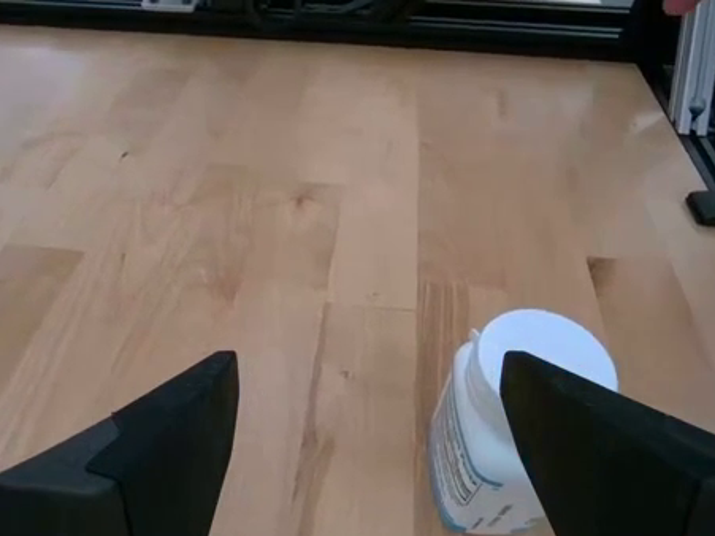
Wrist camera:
> I'd like to know the vertical offset, gripper frame, from my fingers' line to the white bottle. (in m)
0.061 m down
> If we only count the gripper's forward direction, how far is the white bottle from the fingertips, in m?
0.033 m
> Left of the end effector or right of it, where's the white bottle?
Right
